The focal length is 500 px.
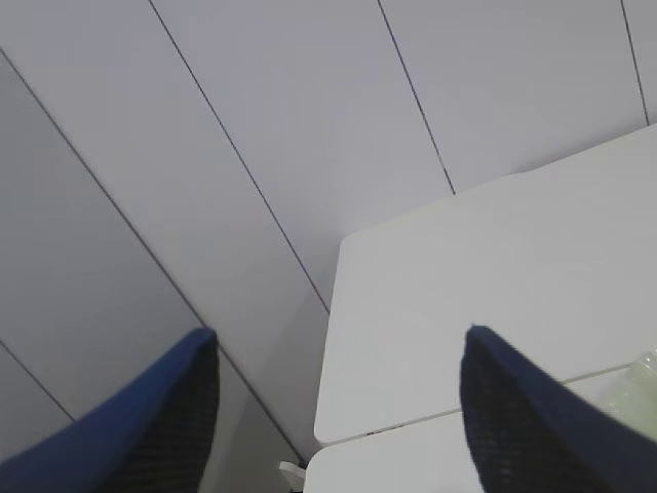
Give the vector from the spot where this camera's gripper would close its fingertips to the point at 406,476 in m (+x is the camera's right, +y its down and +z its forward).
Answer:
(0.083, 0.244, 0.447)

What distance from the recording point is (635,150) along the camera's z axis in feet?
3.084

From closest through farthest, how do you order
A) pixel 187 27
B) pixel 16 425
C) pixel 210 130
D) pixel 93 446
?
pixel 93 446 → pixel 16 425 → pixel 187 27 → pixel 210 130

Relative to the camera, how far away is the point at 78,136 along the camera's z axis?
43.93 inches

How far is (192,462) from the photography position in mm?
102

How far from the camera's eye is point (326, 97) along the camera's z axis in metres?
1.029

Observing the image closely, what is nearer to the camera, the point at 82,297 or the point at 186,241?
the point at 82,297

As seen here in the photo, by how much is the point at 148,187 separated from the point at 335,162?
0.436 meters

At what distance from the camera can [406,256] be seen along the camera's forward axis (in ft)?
3.217

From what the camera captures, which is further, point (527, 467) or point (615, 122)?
point (615, 122)

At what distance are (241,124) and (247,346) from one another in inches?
24.29

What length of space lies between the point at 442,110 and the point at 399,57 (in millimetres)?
139

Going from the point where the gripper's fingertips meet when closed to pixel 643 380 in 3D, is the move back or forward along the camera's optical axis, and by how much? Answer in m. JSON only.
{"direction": "forward", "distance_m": 0.371}

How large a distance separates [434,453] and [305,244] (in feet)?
2.254

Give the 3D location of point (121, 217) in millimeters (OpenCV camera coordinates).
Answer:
(-493, -29, 1205)

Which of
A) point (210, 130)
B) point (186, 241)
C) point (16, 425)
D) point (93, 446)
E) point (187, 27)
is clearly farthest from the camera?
point (186, 241)

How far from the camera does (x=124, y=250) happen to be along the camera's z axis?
118.3cm

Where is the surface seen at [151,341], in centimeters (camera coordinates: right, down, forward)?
(-41.1, 25.9, 117.2)

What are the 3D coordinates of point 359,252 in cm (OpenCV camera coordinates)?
(6.6, 4.9, 108.8)

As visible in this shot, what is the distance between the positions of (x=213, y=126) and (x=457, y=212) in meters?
0.546

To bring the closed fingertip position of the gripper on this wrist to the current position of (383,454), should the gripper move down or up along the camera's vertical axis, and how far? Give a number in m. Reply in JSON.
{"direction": "down", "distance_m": 0.237}

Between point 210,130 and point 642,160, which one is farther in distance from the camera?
point 210,130

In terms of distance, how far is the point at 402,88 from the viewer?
1.011m

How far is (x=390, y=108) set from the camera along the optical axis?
1.031 meters

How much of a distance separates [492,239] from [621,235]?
0.662 feet

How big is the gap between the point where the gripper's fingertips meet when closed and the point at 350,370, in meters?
0.671

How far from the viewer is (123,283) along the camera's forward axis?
45.29 inches
